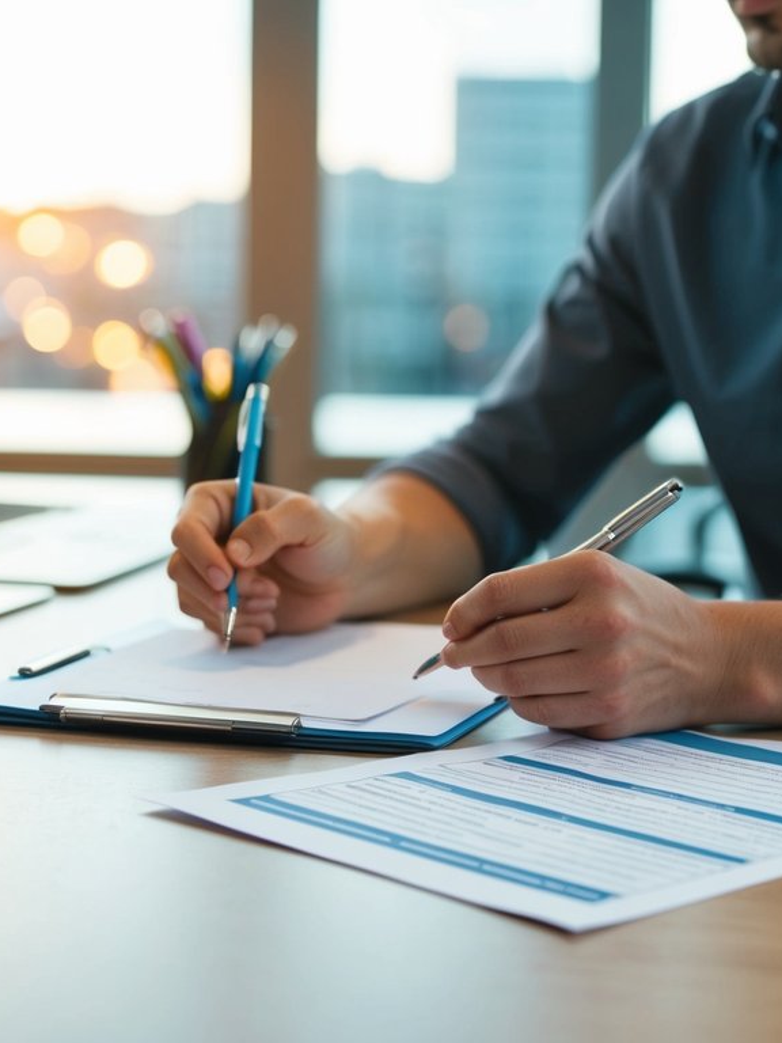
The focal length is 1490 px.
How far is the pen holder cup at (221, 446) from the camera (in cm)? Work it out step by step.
Edges: (183, 454), (272, 454)
True span ≈ 9.9 cm
Apparent span = 272 − 183 = 89 px
Distance = focal length × true span / apparent span = 1490 × 9.9 / 89 = 165.7 cm
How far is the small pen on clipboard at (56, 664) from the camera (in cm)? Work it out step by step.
Edges: (14, 677), (105, 645)
True span ≈ 6.4 cm
Apparent span = √((105 − 14)² + (677 − 645)²) = 96 px
Distance = focal length × true span / apparent span = 1490 × 6.4 / 96 = 99.3 cm
